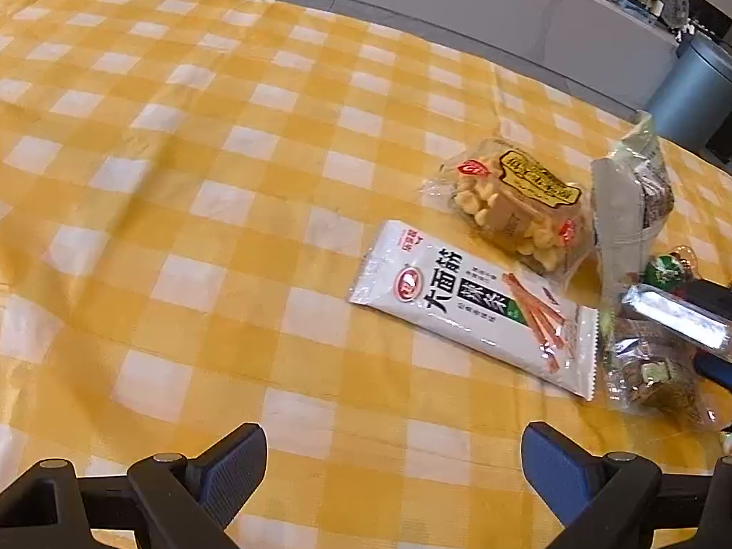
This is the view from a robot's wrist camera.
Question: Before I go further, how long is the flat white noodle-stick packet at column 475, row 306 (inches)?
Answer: About 5.5 in

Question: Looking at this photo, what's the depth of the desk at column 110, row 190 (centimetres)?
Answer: About 24.9 cm

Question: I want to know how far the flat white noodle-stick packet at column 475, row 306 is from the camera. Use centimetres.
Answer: About 27.0 cm

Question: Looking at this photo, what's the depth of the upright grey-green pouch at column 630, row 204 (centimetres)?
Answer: About 27.4 cm

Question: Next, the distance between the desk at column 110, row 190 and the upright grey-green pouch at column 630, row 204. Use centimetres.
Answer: About 28.8 cm

